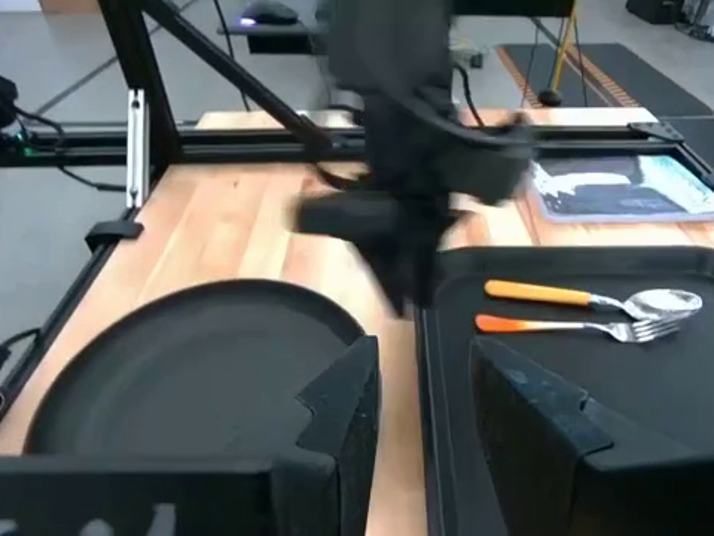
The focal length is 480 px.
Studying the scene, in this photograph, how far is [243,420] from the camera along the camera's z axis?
1.249 ft

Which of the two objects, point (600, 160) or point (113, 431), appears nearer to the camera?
point (113, 431)

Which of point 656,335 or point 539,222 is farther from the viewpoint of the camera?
point 539,222

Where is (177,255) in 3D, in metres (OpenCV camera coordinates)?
(-0.202, -0.014, 0.559)

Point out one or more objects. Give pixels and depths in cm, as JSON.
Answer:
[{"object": "fork", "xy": [638, 331], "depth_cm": 43.1}, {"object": "spoon", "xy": [664, 302], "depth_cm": 44.4}]

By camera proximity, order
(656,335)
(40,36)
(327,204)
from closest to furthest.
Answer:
(327,204), (656,335), (40,36)

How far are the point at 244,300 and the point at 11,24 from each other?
554.9 centimetres

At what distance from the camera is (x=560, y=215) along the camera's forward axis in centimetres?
57.0

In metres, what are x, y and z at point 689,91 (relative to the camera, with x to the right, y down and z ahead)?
(2.172, -1.152, 3.015)

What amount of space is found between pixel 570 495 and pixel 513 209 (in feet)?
1.870

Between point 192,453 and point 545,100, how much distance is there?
1.277 metres

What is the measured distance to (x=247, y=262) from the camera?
21.29 inches

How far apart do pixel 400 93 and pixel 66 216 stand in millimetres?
2373

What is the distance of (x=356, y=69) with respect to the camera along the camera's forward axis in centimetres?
22.9

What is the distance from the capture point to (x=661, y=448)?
0.058m

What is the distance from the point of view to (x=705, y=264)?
486mm

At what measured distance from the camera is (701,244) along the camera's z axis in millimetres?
523

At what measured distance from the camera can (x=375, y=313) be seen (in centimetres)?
47.2
